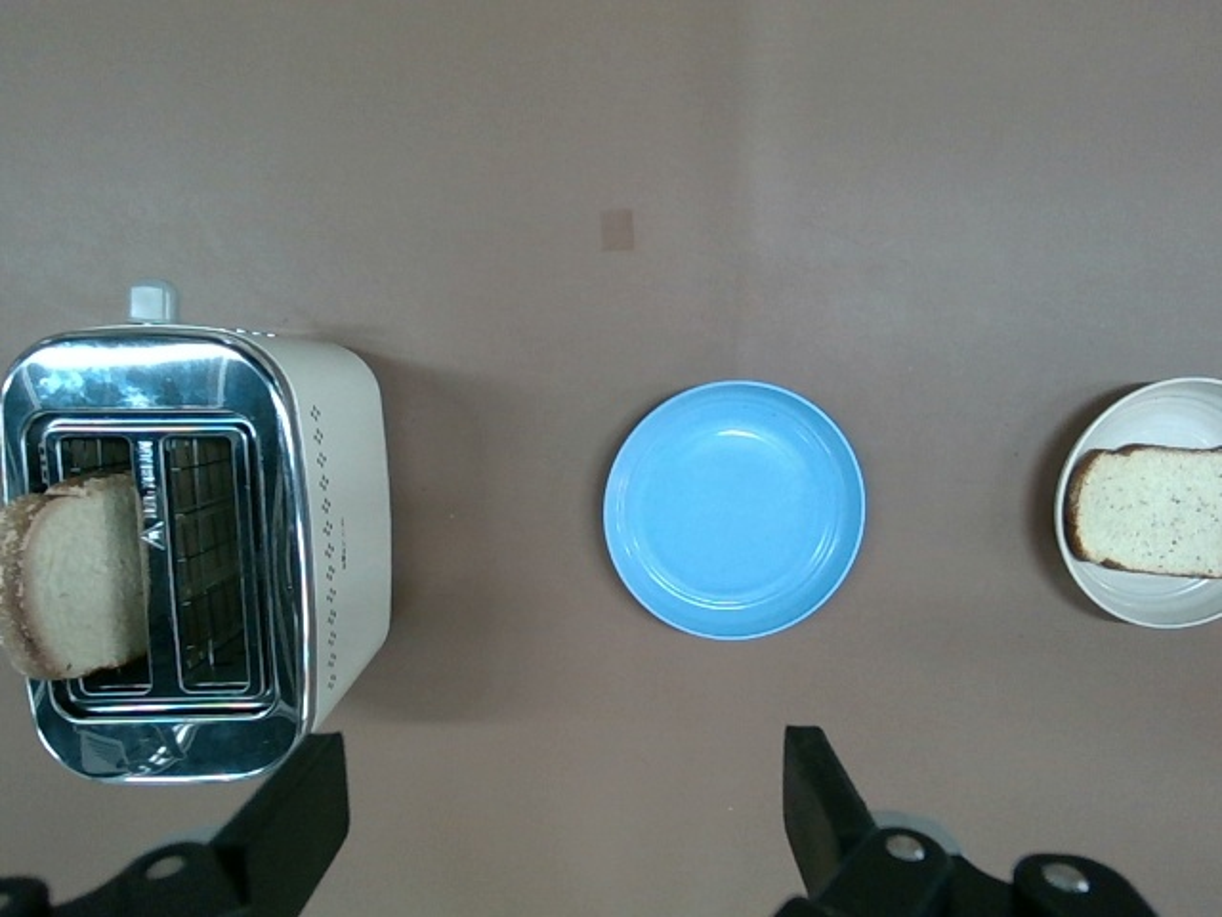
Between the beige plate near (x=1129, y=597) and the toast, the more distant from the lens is the beige plate.
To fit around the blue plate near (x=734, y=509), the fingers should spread 201 mm.
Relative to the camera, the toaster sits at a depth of 429 mm.
